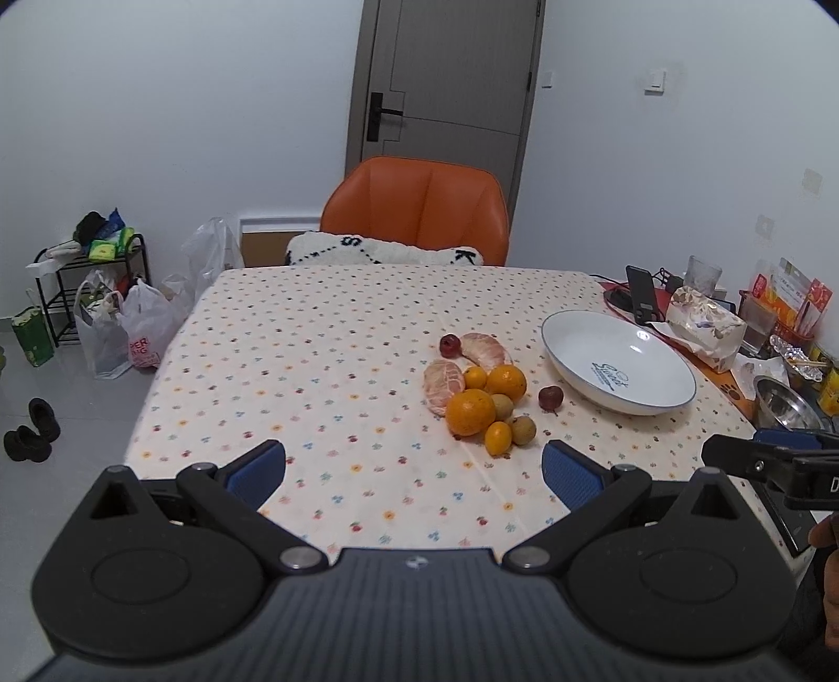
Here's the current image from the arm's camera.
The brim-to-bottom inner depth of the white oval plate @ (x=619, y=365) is 0.033m.
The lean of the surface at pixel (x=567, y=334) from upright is 50°.
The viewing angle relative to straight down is 59°.
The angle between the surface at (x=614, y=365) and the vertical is 86°.
